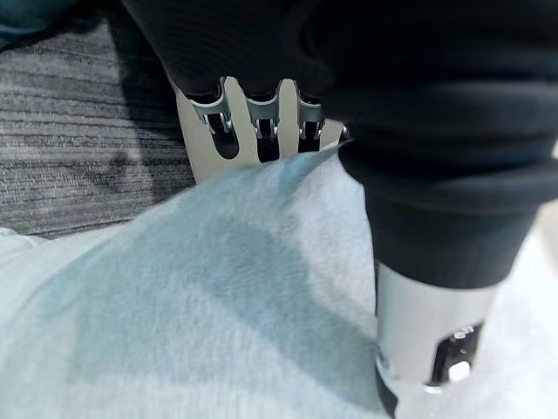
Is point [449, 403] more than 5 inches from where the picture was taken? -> No.
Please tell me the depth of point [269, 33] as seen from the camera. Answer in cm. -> Its depth is about 6.1 centimeters.
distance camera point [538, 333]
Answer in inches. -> Somewhere near 3.6 inches.
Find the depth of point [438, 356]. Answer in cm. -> 6.5 centimeters from the camera.
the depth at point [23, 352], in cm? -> Looks like 10.3 centimeters.
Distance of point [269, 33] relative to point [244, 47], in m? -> About 0.009 meters apart.
